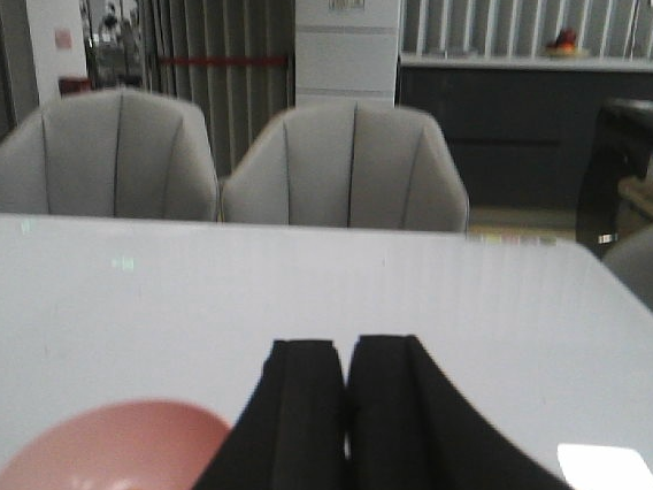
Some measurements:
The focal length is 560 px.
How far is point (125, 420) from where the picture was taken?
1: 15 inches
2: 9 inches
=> 1
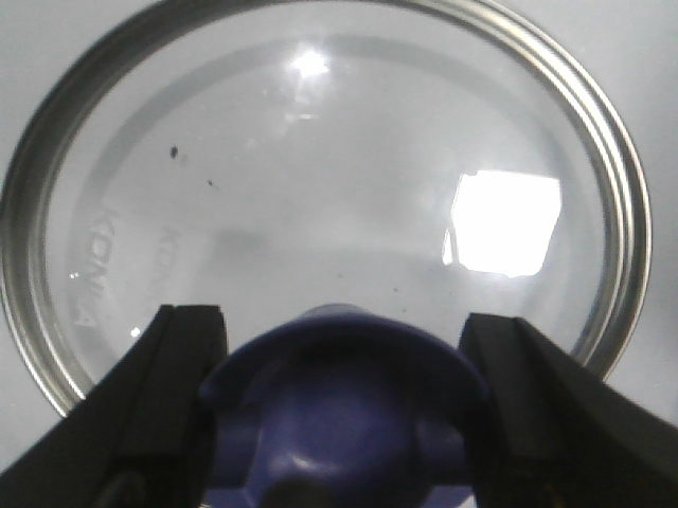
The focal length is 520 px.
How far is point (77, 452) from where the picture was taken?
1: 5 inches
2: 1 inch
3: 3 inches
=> 3
